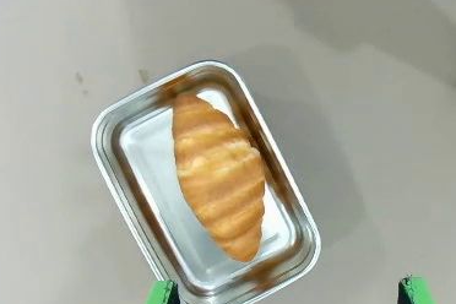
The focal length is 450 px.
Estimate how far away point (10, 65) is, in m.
0.352
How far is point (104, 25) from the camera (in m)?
0.363
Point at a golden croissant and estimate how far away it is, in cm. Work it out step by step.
Location: (218, 163)
Endpoints: (218, 110), (218, 245)
Size in pixels = 245 - 110 = 135 px
Actual size ≈ 11.0 cm
Depth = focal length * actual size / size in pixels = 450 * 11.0 / 135 = 36.7 cm
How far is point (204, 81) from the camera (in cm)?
36.6
